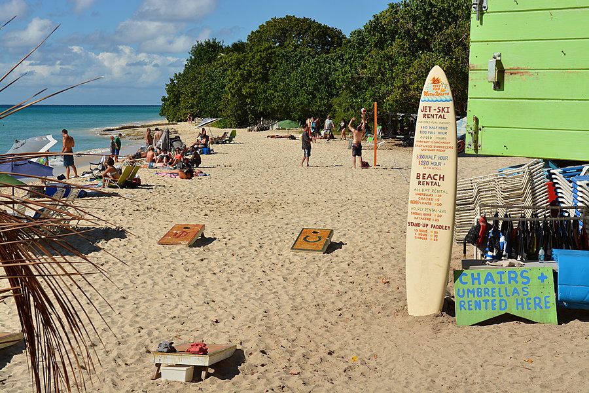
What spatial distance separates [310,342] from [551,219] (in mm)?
3585

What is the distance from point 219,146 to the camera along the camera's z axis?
32.8 metres

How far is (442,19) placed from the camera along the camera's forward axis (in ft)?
84.2

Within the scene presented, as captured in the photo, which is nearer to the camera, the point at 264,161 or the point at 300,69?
the point at 264,161

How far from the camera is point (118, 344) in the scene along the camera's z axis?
6.56 m

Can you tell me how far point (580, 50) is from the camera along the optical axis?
19.5 feet

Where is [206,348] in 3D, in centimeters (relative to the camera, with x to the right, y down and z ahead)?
(-98, 169, 593)

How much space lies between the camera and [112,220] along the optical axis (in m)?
12.5

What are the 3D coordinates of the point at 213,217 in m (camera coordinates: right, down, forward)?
(-1.96, 0.51, 12.80)

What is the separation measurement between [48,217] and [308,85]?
43579 millimetres

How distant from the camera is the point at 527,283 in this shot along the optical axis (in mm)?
6672

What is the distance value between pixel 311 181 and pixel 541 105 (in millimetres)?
11786

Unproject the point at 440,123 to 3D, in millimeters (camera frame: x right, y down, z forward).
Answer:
(1877, -941, 6863)

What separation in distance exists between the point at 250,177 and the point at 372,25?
13984mm

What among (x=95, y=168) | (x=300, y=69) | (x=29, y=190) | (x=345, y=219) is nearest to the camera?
(x=29, y=190)

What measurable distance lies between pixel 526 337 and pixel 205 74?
6683 cm

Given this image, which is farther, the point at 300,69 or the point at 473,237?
the point at 300,69

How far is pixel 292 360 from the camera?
6.17 metres

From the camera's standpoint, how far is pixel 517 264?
702cm

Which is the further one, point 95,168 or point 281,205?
point 95,168

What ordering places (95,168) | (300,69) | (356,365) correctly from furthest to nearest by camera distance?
(300,69)
(95,168)
(356,365)

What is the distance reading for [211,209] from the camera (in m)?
13.7

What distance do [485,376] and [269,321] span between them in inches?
115
